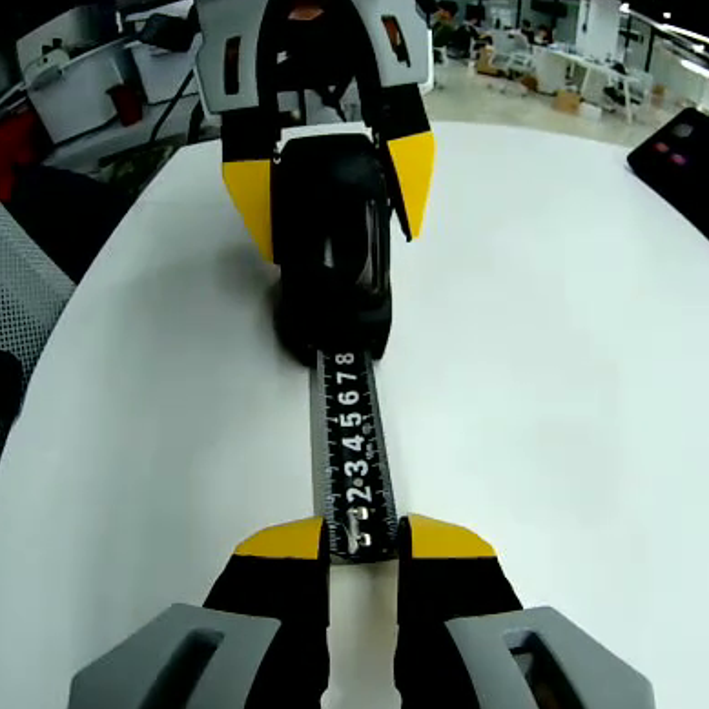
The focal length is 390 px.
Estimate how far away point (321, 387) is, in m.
0.155
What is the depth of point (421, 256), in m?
0.237
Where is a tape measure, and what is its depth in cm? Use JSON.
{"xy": [354, 493], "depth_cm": 12.3}
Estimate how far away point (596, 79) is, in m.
2.691
